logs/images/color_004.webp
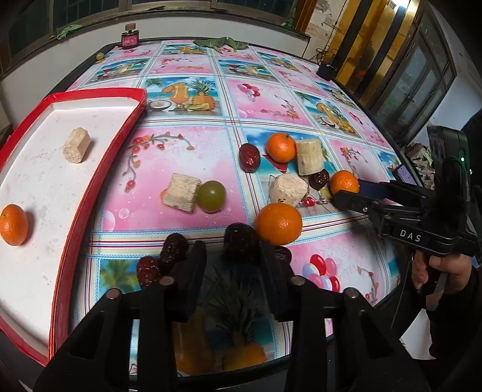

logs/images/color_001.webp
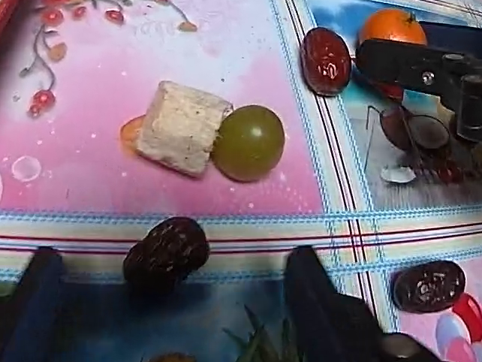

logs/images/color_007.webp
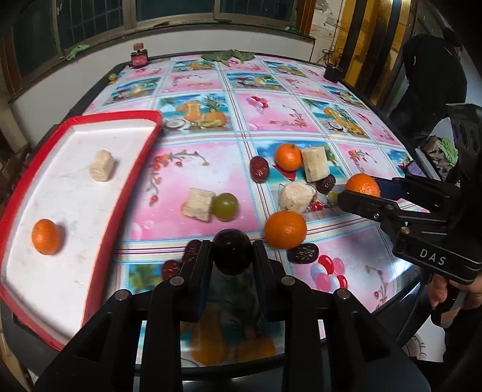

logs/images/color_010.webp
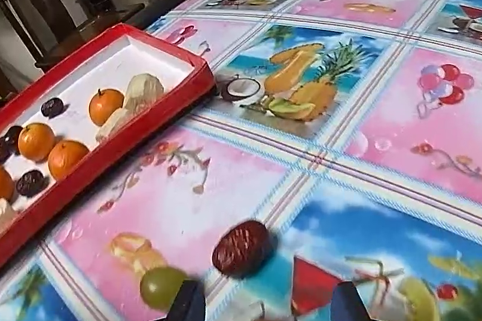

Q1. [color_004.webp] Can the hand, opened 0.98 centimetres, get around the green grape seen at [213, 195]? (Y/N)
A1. N.

